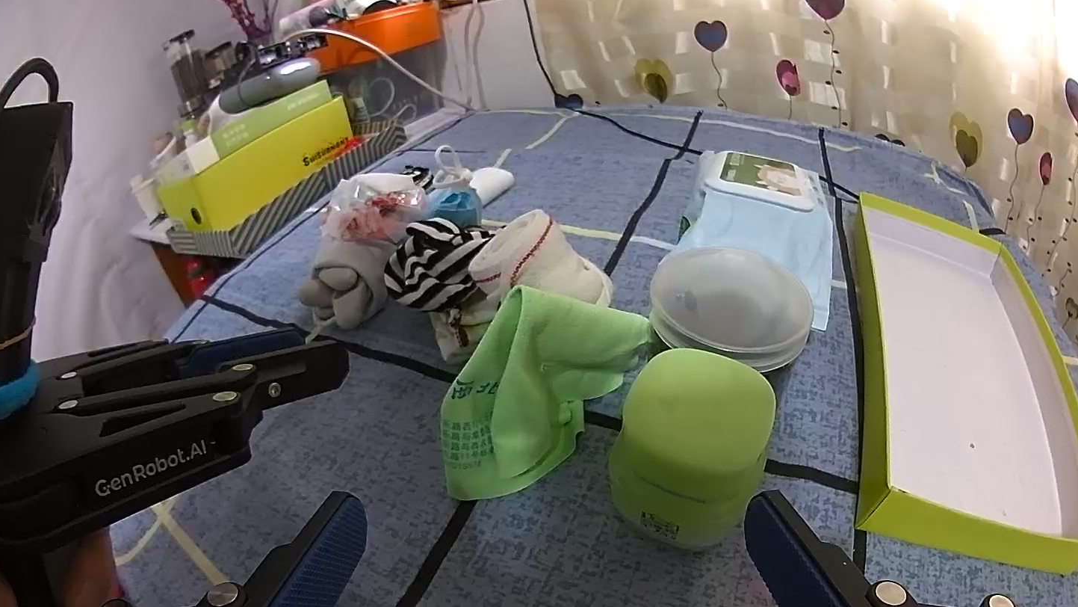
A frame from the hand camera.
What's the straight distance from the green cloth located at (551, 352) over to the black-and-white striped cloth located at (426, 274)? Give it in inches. Looks like 3.8 inches.
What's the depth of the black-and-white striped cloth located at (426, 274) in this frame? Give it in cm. Estimated at 22.5 centimeters.
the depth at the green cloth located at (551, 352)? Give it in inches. It's roughly 6.6 inches from the lens.
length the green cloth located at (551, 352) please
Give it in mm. Roughly 93 millimeters at its longest.
